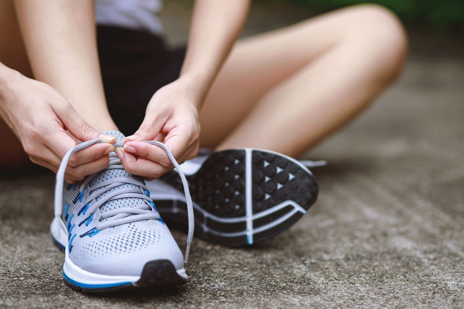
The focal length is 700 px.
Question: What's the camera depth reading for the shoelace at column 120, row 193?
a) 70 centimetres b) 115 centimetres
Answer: a

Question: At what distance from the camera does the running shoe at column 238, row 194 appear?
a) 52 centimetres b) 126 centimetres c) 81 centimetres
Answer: c

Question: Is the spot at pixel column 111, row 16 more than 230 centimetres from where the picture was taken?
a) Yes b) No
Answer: b

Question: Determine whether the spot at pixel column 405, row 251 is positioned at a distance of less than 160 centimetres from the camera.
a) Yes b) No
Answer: a

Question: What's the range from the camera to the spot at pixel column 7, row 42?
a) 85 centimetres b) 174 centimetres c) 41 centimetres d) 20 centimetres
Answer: a

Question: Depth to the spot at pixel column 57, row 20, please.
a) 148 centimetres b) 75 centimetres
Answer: b

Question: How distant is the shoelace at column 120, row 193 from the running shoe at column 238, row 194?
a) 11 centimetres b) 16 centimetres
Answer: b

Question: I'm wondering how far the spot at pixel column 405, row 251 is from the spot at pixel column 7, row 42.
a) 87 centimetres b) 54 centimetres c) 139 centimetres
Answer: b

